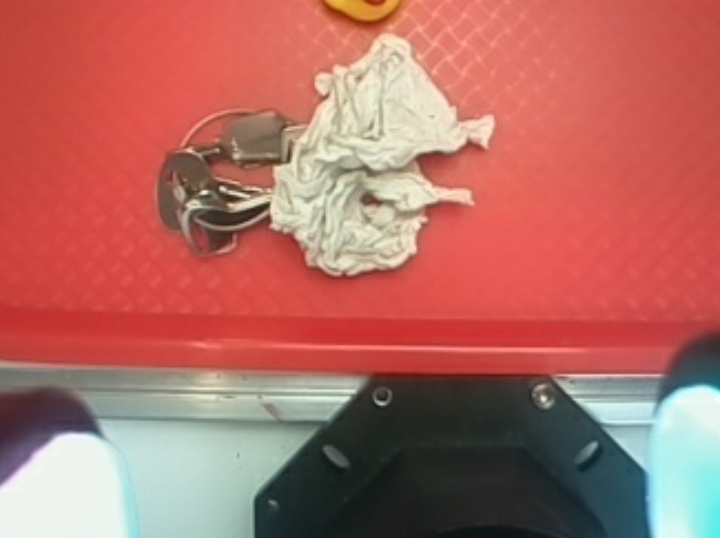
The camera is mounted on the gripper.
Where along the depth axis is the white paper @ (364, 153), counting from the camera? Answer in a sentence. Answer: From the viewpoint of this photo, the white paper @ (364, 153) is 24.1 cm away.
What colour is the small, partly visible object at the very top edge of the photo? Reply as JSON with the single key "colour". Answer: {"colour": "yellow"}
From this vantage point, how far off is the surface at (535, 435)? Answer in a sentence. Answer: By my estimate, the surface at (535, 435) is 26.1 cm from the camera.
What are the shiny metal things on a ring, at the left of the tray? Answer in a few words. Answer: A bunch of keys
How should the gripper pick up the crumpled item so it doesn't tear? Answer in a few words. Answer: Gently, with a light grip
